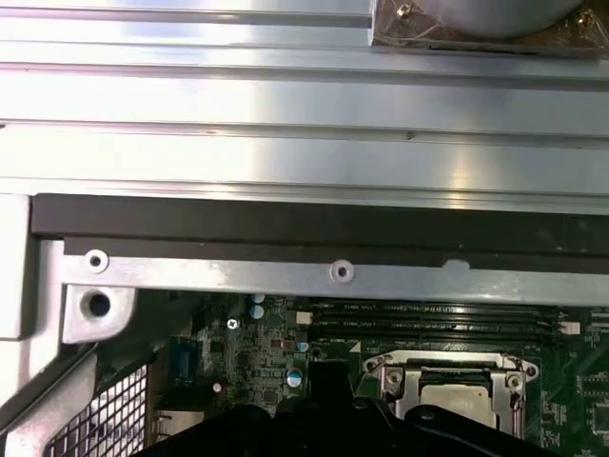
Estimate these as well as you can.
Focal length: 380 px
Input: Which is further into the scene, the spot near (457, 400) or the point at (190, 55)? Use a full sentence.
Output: Checking the spot near (457, 400) against the point at (190, 55), the farther from the camera turns out to be the point at (190, 55).
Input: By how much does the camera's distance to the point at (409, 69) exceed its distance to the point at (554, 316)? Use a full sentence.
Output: The distance from the camera to the point at (409, 69) exceeds that to the point at (554, 316) by 45 mm.
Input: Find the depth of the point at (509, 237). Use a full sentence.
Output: The z-distance from the camera to the point at (509, 237) is 75 mm.
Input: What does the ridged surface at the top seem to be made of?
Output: Silvery metal, likely aluminium
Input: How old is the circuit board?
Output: I can't tell its age from the photo.
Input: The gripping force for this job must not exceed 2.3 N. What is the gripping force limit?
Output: 2.3 N
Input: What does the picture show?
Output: A view from above of a green circuit board with a processor socket and memory slots inside a metal and black frame, beside a ridged silver metal surface, with dark gripper parts at the bottom edge.
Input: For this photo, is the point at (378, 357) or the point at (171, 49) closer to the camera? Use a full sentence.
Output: Weighing the point at (378, 357) against the point at (171, 49) for camera distance, the nearer is the point at (378, 357).
